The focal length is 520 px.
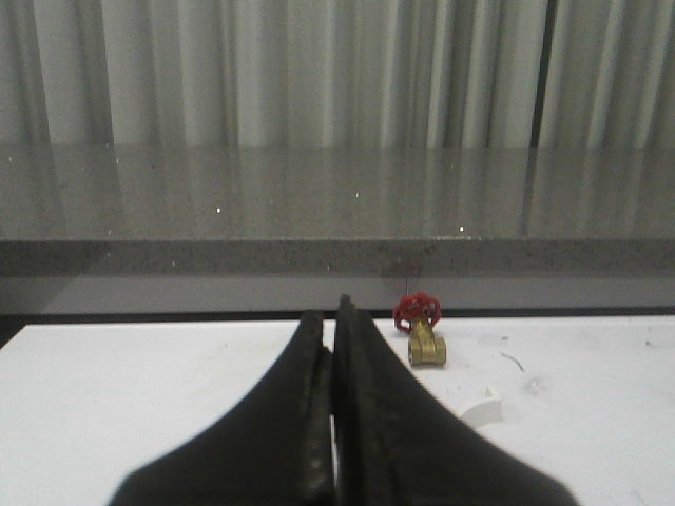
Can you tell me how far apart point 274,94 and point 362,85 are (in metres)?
0.199

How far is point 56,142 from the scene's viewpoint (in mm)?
1148

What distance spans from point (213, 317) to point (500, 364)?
1.030 feet

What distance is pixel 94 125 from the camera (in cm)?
115.1

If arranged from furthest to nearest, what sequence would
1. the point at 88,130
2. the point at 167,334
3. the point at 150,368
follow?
the point at 88,130, the point at 167,334, the point at 150,368

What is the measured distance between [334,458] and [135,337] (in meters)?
0.515

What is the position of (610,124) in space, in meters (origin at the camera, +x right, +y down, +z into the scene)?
(0.633, -0.244, 1.216)

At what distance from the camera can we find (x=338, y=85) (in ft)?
3.761

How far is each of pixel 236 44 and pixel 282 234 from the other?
0.685m

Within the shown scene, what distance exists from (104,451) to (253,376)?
13.6 cm

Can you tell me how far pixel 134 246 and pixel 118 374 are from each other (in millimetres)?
141

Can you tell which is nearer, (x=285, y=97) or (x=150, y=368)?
(x=150, y=368)

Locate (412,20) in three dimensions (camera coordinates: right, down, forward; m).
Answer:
(0.161, -0.451, 1.120)

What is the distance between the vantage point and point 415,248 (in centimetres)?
57.2

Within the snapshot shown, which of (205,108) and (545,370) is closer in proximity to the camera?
(545,370)

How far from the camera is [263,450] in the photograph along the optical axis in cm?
6.6

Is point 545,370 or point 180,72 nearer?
point 545,370

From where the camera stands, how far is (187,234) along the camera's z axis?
1.879 feet

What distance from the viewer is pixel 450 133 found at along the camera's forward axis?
121.0 centimetres

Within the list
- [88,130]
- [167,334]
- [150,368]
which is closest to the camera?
[150,368]

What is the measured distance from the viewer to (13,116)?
1.132m

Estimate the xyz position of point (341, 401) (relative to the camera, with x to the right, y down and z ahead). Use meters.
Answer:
(0.001, 0.033, 0.100)

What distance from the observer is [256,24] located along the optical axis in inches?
42.81
